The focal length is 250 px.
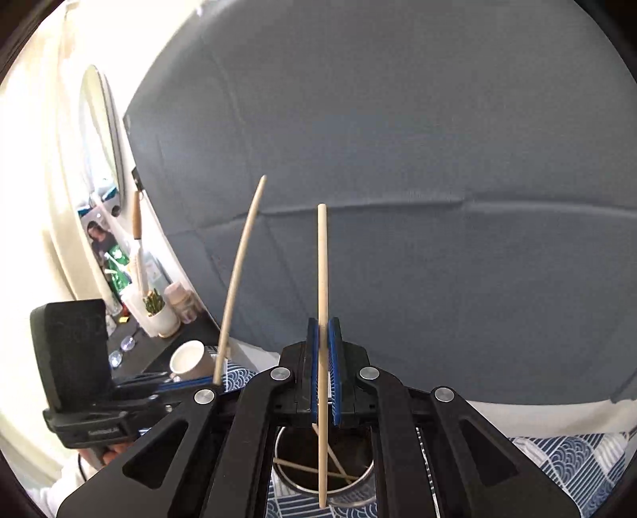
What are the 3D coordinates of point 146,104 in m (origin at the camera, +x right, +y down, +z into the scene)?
(-0.302, -0.282, 0.280)

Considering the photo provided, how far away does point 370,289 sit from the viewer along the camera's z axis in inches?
10.02

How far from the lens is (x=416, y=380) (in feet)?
1.01

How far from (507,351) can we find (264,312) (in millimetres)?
373

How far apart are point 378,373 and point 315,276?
21.4 centimetres

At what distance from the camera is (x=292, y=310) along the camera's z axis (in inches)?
14.17

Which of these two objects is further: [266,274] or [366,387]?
[266,274]

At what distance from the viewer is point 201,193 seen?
320 mm

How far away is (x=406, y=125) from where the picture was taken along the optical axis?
0.15 meters

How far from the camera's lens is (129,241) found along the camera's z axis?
0.71 m

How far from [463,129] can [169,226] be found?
0.53 metres

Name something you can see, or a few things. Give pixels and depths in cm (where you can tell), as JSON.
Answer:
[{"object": "potted plant", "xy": [157, 309], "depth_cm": 53.4}, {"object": "round metal holder", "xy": [360, 484]}, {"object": "curved-looking chopstick", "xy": [239, 271]}, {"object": "mirror", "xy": [102, 132]}, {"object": "white cup", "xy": [189, 361], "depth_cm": 45.8}]

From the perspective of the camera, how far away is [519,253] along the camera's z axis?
0.481 feet

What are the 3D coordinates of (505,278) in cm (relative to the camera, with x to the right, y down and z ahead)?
(15.9, 1.2, 16.4)

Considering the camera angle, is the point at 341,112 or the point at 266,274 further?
the point at 266,274

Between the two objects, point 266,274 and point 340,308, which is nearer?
point 340,308

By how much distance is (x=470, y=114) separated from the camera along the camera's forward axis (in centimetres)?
11.8

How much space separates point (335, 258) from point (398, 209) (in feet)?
0.29
